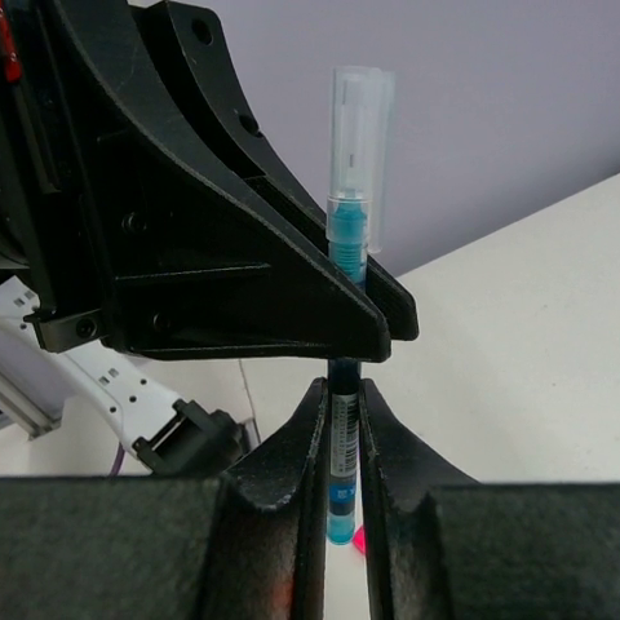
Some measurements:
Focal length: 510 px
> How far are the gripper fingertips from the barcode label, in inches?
0.6
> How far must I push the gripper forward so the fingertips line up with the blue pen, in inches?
0.4
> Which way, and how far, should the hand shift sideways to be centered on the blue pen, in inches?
right: 0.1
